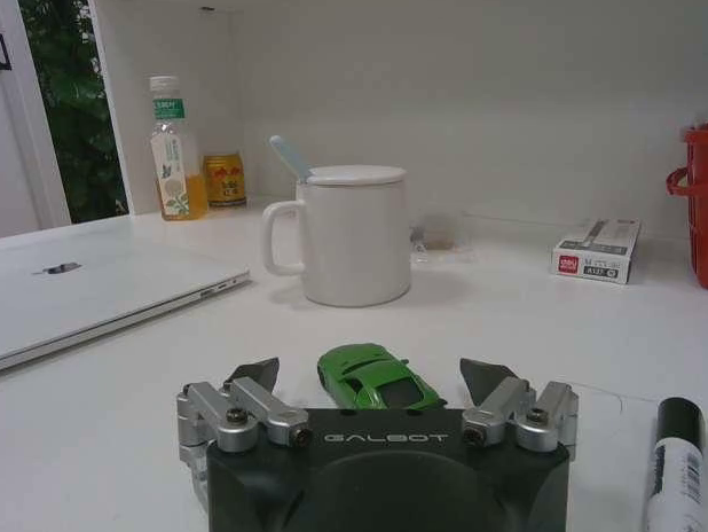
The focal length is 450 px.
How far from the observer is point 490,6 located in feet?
1.736

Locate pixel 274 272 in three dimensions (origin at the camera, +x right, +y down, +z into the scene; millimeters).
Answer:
(-61, 5, 342)

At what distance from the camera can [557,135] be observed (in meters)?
0.524

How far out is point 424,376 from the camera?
247mm

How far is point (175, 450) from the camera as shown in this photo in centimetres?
19.8

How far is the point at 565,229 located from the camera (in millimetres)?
527

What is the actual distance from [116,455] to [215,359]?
0.086 metres

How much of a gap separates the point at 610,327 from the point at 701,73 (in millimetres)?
315

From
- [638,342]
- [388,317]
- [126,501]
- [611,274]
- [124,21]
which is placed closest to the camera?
[126,501]

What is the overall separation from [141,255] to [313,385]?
12.05 inches

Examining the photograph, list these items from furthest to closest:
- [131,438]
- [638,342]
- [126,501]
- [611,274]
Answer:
[611,274] → [638,342] → [131,438] → [126,501]

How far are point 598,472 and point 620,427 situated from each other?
0.114ft

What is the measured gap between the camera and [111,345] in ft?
0.976

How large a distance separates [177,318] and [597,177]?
1.529 feet

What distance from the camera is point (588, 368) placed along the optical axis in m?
0.244

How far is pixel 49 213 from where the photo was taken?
1.810 metres

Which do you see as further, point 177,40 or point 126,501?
point 177,40

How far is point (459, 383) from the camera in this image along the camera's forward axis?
9.41 inches

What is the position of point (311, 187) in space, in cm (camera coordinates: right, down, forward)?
(-3.1, -5.6, 32.1)

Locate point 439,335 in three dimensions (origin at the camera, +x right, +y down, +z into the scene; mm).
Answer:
(55, 45, 292)

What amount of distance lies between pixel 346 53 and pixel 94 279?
1.585 feet

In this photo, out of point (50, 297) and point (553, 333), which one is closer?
point (553, 333)
